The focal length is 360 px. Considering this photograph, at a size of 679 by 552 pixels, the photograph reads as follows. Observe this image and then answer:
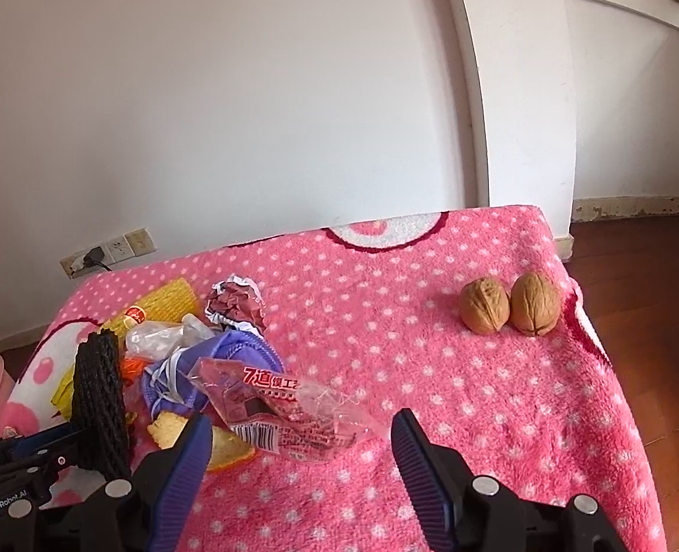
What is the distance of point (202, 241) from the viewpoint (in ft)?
3.394

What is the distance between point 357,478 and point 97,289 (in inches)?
14.16

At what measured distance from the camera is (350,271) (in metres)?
0.284

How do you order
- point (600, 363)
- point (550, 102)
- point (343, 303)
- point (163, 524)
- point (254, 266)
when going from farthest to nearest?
point (550, 102)
point (254, 266)
point (343, 303)
point (600, 363)
point (163, 524)

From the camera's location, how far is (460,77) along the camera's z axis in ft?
2.537

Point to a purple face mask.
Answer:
(253,349)

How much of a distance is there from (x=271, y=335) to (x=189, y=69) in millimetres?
810

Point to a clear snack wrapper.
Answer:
(284,409)

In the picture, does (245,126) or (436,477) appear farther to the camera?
(245,126)

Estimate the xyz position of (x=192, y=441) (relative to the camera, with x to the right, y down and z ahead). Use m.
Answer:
(-0.042, 0.047, 0.090)

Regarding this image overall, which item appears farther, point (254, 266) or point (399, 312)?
point (254, 266)

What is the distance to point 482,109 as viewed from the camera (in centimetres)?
72.7

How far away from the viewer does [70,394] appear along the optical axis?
0.681 feet

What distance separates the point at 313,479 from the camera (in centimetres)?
15.8

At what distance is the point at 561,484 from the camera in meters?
0.123

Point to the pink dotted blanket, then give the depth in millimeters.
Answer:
[425, 374], 196 millimeters

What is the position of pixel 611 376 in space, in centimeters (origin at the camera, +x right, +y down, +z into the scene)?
(15.1, 4.7, 15.1)

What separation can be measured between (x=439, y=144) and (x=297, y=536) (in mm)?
931

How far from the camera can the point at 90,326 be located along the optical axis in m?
0.306

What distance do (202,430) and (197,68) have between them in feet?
2.972

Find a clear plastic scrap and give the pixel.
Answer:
[166, 336]

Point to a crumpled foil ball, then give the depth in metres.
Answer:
(237, 303), 0.225 metres
